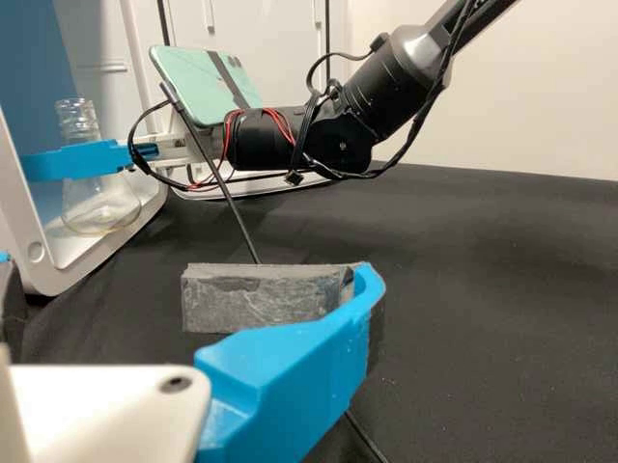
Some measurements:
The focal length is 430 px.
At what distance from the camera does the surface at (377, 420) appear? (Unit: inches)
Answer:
Roughly 11.3 in.
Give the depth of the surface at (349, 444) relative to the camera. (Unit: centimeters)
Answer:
27.4 cm.
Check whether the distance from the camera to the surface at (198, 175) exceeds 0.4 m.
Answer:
yes
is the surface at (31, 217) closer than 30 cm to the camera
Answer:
no
